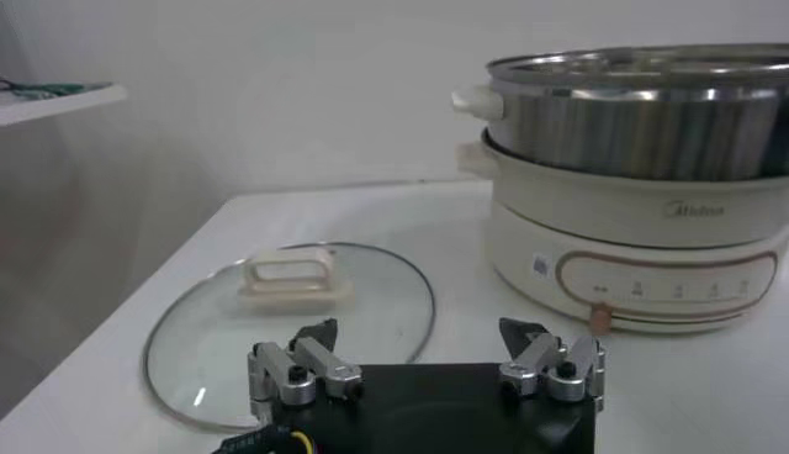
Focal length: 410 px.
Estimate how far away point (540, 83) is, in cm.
31.4
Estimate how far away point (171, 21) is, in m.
0.640
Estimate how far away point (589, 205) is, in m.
0.317
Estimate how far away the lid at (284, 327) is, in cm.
39.3
